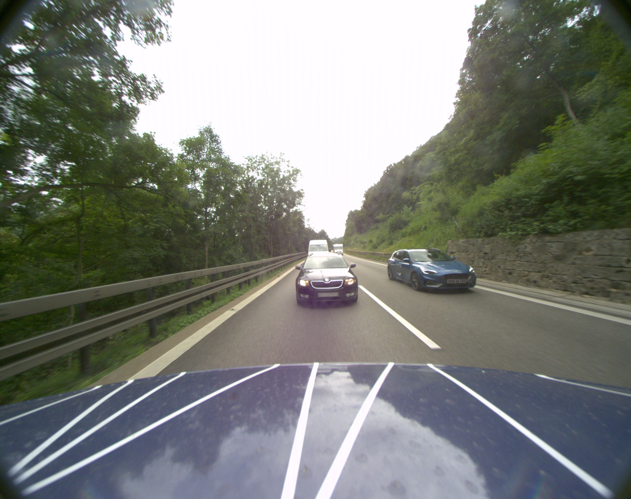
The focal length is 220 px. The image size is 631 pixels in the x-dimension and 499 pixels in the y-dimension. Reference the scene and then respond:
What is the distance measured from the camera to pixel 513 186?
8.41 meters

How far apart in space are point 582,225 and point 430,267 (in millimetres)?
4054

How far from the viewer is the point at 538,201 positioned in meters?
7.34

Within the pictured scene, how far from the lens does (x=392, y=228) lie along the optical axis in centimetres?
3588

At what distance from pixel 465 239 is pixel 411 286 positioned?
477 centimetres

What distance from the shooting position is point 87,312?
3.19 metres

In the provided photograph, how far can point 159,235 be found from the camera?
1709cm

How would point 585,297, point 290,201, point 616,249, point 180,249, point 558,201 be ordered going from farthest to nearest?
1. point 290,201
2. point 180,249
3. point 558,201
4. point 585,297
5. point 616,249

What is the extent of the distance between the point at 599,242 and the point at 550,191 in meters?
1.95

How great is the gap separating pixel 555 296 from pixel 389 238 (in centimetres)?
3157

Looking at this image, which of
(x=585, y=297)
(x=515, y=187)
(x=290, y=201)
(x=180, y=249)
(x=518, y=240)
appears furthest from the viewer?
(x=290, y=201)

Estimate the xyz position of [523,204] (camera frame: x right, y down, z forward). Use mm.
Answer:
(7179, -1659, 7699)

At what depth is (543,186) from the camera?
6.56 meters

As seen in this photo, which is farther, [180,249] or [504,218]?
[180,249]

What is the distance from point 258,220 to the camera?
94.2ft

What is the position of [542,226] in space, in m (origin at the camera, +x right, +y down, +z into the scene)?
(7.37, -0.84, 7.25)

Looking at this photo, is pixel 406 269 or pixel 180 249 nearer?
pixel 406 269

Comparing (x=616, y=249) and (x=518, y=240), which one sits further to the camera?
(x=518, y=240)

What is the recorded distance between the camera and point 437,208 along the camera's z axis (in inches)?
775

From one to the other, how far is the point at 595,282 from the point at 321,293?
6.75 metres

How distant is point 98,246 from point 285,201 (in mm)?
29269

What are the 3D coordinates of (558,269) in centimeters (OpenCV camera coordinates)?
(695, 49, 638)

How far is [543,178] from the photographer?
758 cm
